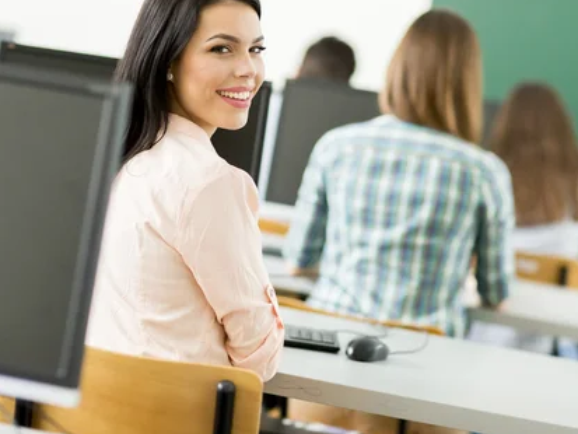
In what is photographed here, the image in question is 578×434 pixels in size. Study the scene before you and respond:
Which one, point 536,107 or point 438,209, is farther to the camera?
point 536,107

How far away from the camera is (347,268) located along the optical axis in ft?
11.0

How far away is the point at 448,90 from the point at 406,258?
447mm

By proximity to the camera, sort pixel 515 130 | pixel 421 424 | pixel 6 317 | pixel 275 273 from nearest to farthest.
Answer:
pixel 6 317, pixel 421 424, pixel 275 273, pixel 515 130

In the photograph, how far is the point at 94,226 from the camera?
1485 millimetres

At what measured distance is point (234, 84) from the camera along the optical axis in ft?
7.73

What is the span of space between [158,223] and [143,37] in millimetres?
407

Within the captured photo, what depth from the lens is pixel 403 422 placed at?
289cm

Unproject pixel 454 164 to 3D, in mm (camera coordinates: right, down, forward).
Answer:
(404, -128, 3230)

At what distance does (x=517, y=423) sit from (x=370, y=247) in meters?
1.18

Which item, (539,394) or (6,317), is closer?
(6,317)

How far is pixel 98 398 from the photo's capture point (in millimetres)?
1899

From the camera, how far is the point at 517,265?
407 centimetres

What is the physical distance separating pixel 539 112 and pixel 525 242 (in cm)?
48

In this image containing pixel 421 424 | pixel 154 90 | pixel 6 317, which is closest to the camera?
pixel 6 317

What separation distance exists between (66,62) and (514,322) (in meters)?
1.35

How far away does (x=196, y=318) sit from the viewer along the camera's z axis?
214 centimetres

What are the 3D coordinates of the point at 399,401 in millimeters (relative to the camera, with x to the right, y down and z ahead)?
(187, 311, 2237)

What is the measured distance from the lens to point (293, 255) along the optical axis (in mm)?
3558

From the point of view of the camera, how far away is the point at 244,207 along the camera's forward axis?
2.07 metres

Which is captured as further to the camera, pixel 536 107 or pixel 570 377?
pixel 536 107

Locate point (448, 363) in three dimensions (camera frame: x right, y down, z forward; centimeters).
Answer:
(31, 29, 258)

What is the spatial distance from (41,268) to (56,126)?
16cm
